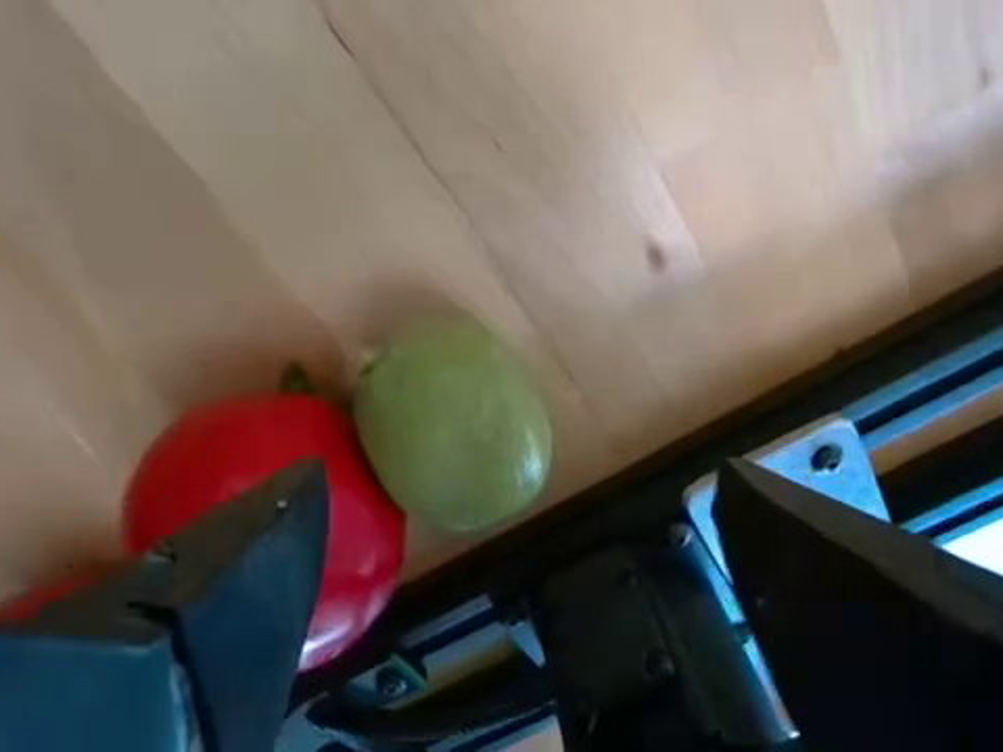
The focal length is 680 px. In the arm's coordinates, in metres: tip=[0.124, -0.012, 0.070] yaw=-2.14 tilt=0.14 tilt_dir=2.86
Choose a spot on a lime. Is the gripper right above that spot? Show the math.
Lime: at (456, 425)
Where the gripper would land: (507, 334)
Error right in the picture ~ -0.013 m
Error up in the picture ~ -0.013 m
Picture right, in the arm's axes = (cos(yaw), sin(yaw)) = (cos(-2.14), sin(-2.14)) = (-0.539, -0.842)
Picture up, in the arm's axes = (-sin(yaw), cos(yaw)) = (0.842, -0.539)
Move = error right * picture right + error up * picture up = -0.013 * (-0.539, -0.842) + (-0.013) * (0.842, -0.539) = (-0.004, 0.018) m
New position = tip + move = (0.124, -0.012) + (-0.004, 0.018) = (0.120, 0.006) m
Distance to move = sqrt((-0.004)**2 + 0.018**2) = 0.018 m
Lined up (within 0.02 m)? 0.018 < 0.02, so yes
